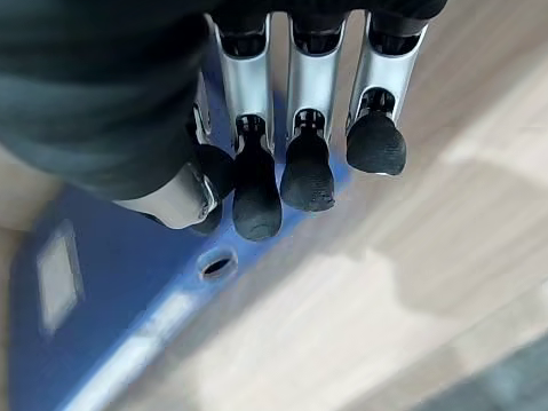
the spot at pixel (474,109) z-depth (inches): 10.1
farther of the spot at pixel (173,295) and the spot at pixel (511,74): spot at pixel (511,74)
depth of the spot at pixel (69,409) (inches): 9.4
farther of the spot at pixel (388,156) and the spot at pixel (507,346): spot at pixel (507,346)
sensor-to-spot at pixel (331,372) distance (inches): 10.1
